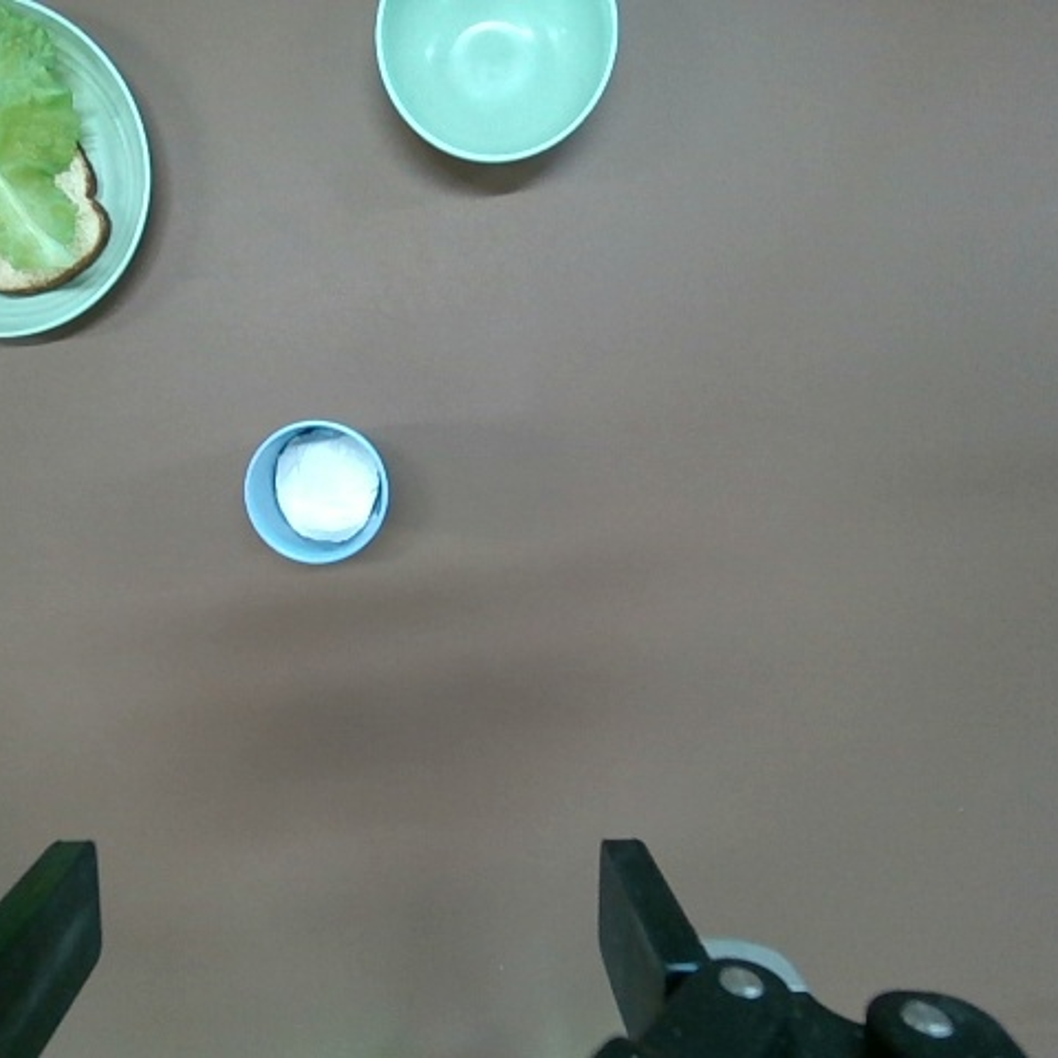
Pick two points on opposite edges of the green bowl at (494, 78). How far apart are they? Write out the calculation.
Actual size ≈ 12.8 cm
Edges: (384, 81), (607, 81)
Size in pixels = 607 - 384 = 223 px
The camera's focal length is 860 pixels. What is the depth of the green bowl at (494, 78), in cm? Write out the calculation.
Depth = focal length * actual size / size in pixels = 860 * 12.8 / 223 = 49.4 cm
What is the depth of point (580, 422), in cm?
56.1
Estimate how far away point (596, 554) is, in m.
0.577
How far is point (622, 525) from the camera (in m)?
0.573
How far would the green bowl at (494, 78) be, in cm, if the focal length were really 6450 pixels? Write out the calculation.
Depth = focal length * actual size / size in pixels = 6450 * 12.8 / 223 = 370.2 cm
